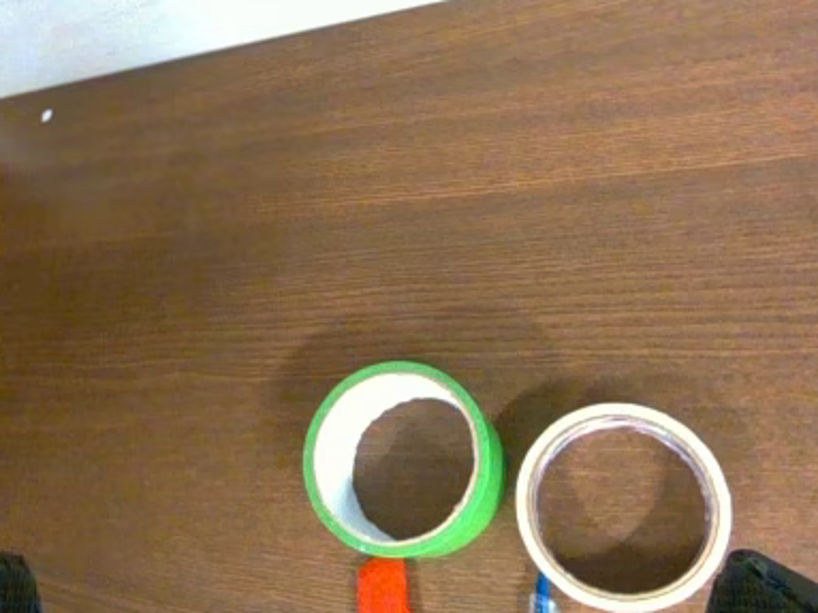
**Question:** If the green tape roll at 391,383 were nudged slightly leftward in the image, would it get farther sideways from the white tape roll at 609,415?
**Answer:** yes

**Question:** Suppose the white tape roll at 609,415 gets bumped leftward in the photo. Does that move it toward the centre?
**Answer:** yes

